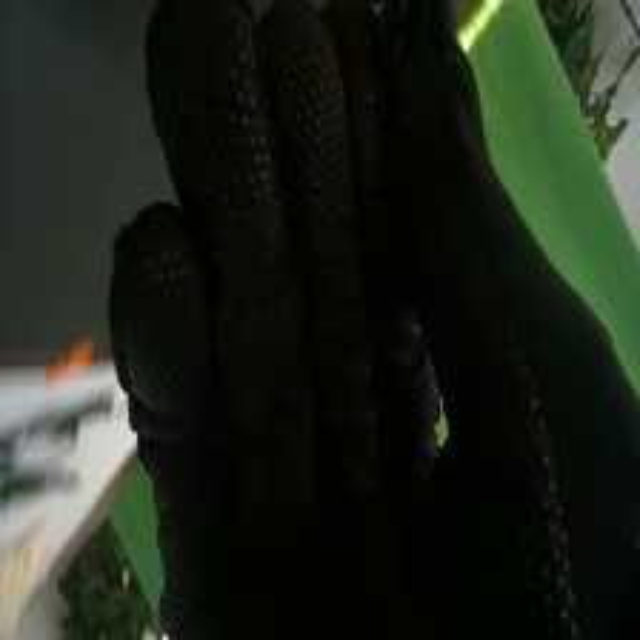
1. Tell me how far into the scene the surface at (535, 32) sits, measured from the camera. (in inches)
Around 46.7 in.
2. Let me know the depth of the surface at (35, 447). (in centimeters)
Roughly 23.4 cm.
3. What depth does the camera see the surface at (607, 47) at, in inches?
Maybe 91.0 in.
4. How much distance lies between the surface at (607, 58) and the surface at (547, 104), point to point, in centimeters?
Best guess: 177.7 cm.
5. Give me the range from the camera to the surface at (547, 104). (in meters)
The surface at (547, 104) sits about 1.187 m away.
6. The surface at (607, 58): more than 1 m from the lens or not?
Yes.
